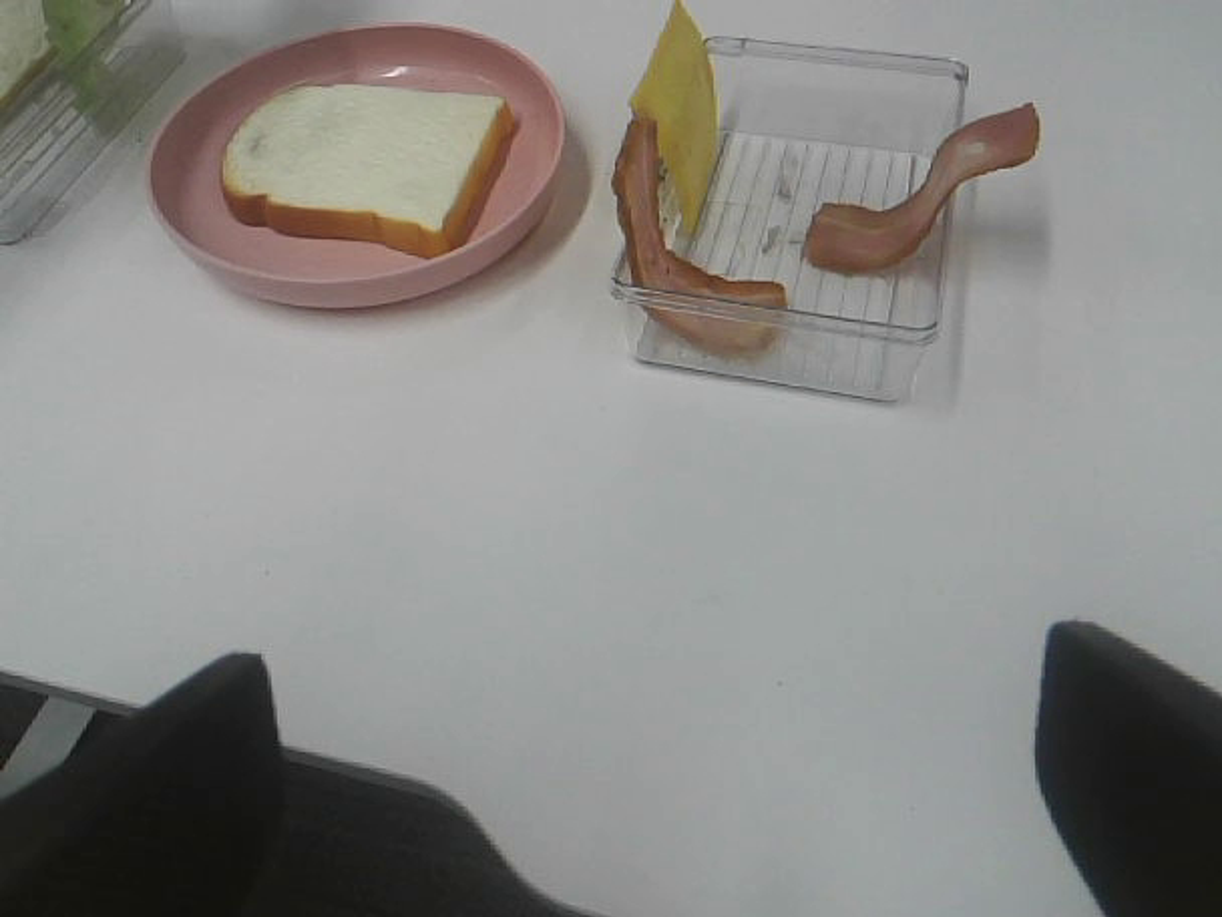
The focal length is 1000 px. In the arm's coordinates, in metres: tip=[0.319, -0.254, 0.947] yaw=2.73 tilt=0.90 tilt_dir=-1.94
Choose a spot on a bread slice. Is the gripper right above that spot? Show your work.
Bread slice: pixel (390, 165)
Going straight down, the gripper lands at: (662, 911)
Offset right in the picture ≈ -0.125 m
Offset up in the picture ≈ 0.328 m
Picture right, in the arm's axes = (cos(yaw), sin(yaw)) = (cos(2.73), sin(2.73)) = (-0.916, 0.400)
Picture up, in the arm's axes = (-sin(yaw), cos(yaw)) = (-0.400, -0.916)
Move = offset right × picture right + offset up × picture up = -0.125 × (-0.916, 0.400) + 0.328 × (-0.400, -0.916) = (-0.017, -0.350) m
New position = tip + move = (0.319, -0.254) + (-0.017, -0.350) = (0.302, -0.604) m
Distance to move = √((-0.017)² + (-0.350)²) = 0.350 m
Lined up (within 0.02 m)? 0.350 ≥ 0.02, so no
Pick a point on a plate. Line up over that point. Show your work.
Plate: pixel (318, 272)
Going straight down, the gripper lands at: (662, 911)
Offset right in the picture ≈ -0.157 m
Offset up in the picture ≈ 0.277 m
Picture right, in the arm's axes = (cos(yaw), sin(yaw)) = (cos(2.73), sin(2.73)) = (-0.916, 0.400)
Picture up, in the arm's axes = (-sin(yaw), cos(yaw)) = (-0.400, -0.916)
Move = offset right × picture right + offset up × picture up = -0.157 × (-0.916, 0.400) + 0.277 × (-0.400, -0.916) = (0.033, -0.317) m
New position = tip + move = (0.319, -0.254) + (0.033, -0.317) = (0.352, -0.571) m
Distance to move = √(0.033² + (-0.317)²) = 0.319 m
Already lined up (within 0.02 m)? 0.319 ≥ 0.02, so no
